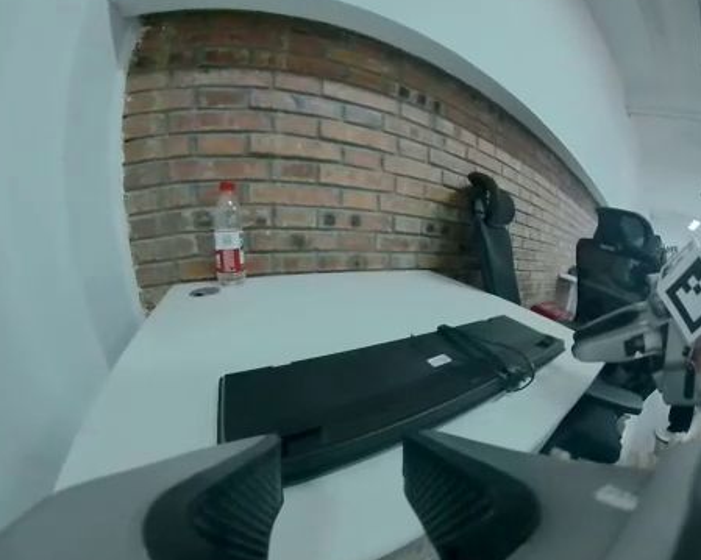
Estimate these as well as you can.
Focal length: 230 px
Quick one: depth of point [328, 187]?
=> 624 millimeters
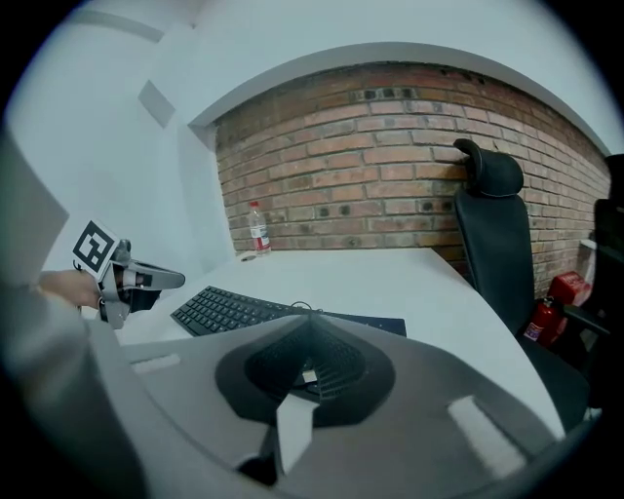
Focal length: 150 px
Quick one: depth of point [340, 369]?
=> 70 millimeters
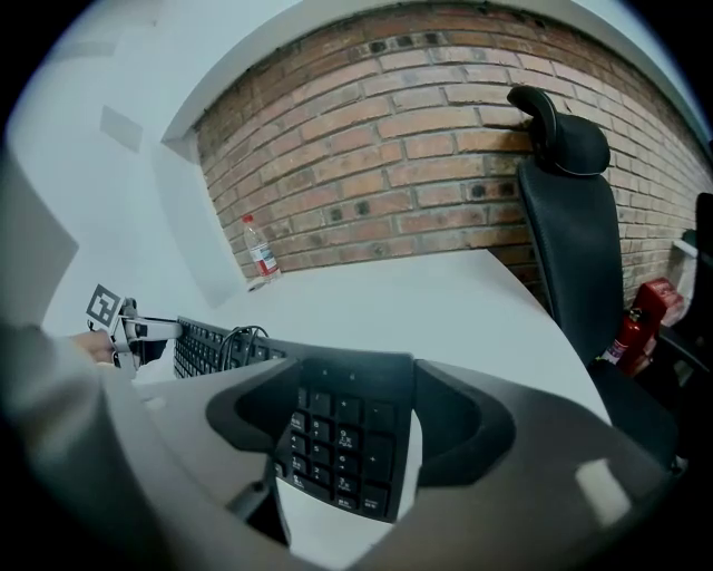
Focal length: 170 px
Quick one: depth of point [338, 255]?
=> 499 millimeters
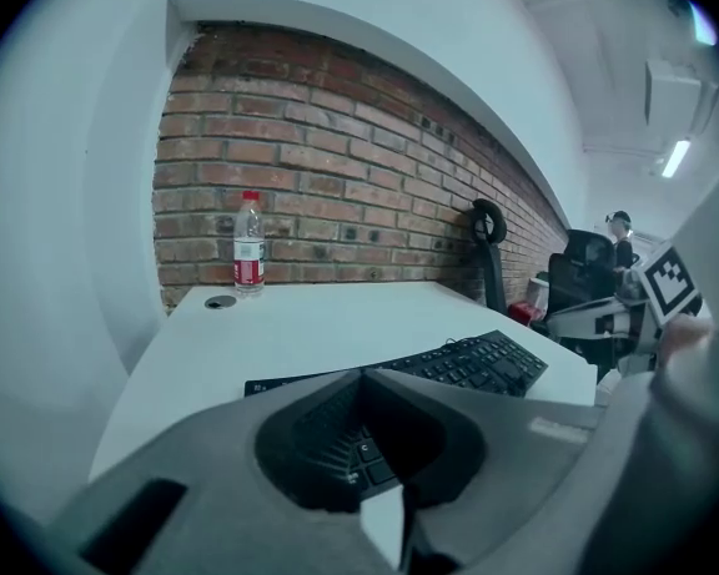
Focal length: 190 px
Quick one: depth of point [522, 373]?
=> 216 millimeters
